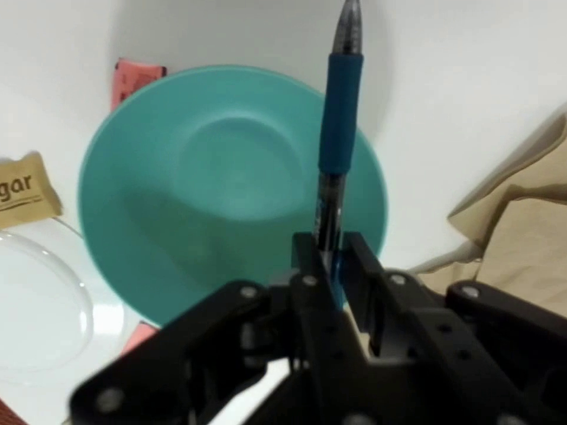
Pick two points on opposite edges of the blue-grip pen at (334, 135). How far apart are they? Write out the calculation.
Actual size ~ 1.2 cm
Endpoints: (321, 134), (355, 138)
Apparent size = sqrt((355 - 321)**2 + (138 - 134)**2) = 34 px
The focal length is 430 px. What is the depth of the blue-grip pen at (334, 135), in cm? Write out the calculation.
Distance = focal length * actual size / apparent size = 430 * 1.2 / 34 = 15.2 cm
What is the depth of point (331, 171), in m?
0.15
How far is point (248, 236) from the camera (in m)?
0.31
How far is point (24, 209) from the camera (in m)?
0.30
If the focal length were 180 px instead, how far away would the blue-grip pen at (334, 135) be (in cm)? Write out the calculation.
Distance = focal length * actual size / apparent size = 180 * 1.2 / 34 = 6.4 cm
